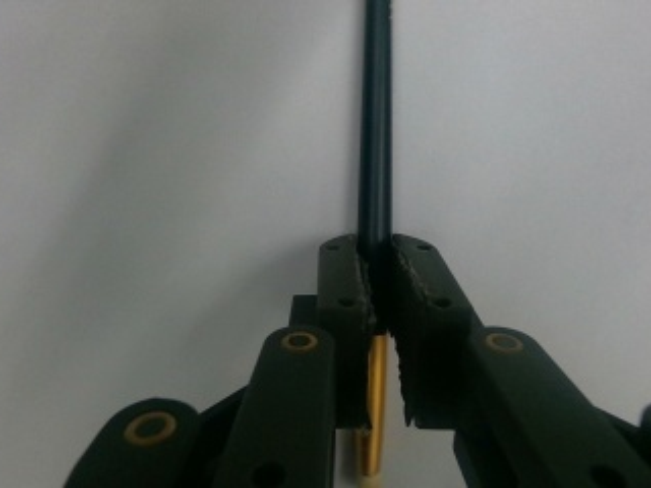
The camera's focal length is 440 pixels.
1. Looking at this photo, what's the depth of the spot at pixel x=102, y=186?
10.8 cm
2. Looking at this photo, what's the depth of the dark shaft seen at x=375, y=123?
10.3 cm
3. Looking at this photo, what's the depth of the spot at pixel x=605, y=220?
11.3 cm
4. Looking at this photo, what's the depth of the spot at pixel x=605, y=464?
4.6 cm
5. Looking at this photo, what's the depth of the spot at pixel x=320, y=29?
10.5 cm
